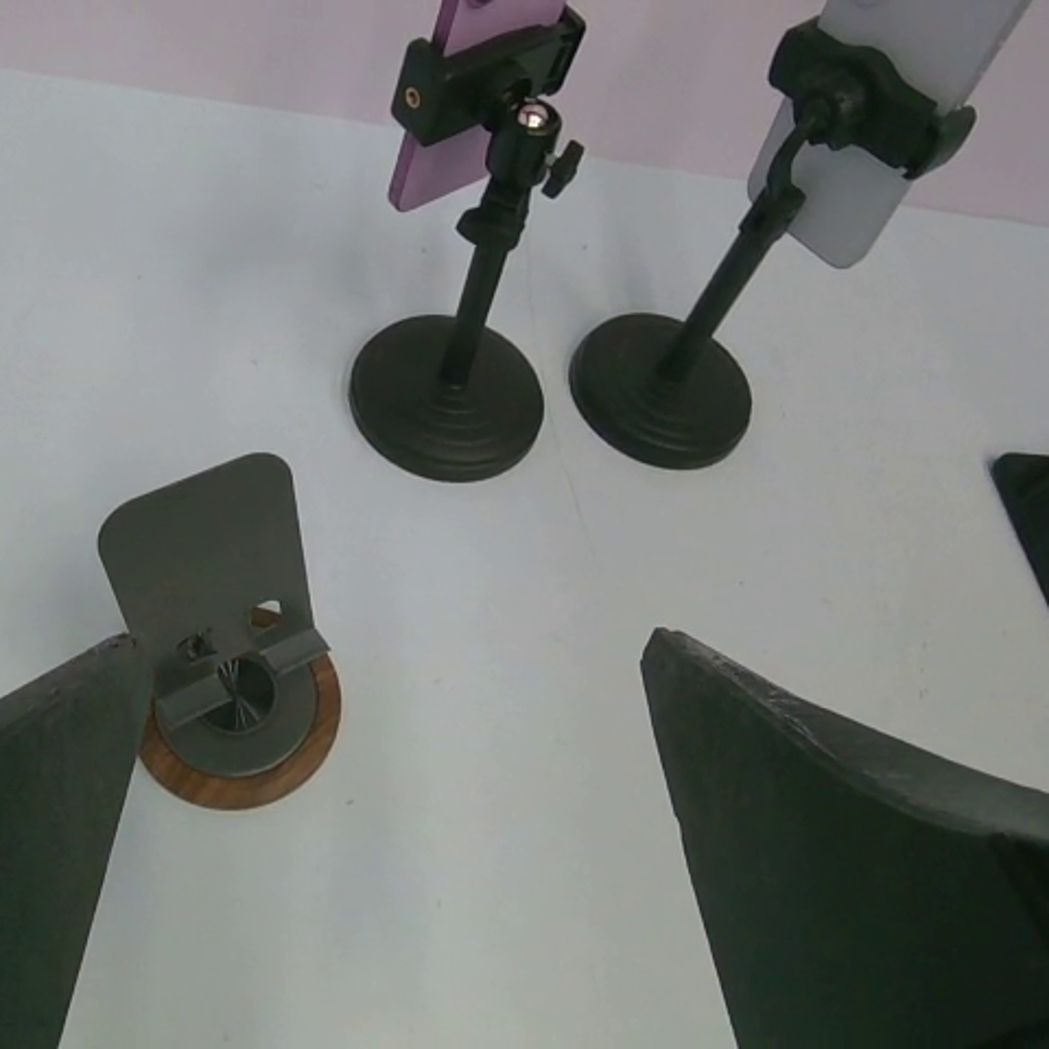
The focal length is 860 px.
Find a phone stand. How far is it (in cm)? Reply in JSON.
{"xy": [663, 392], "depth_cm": 51.0}
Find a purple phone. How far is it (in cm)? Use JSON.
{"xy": [429, 173], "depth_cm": 39.3}
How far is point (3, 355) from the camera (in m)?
0.468
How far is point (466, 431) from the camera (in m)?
0.474
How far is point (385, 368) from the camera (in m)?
0.487
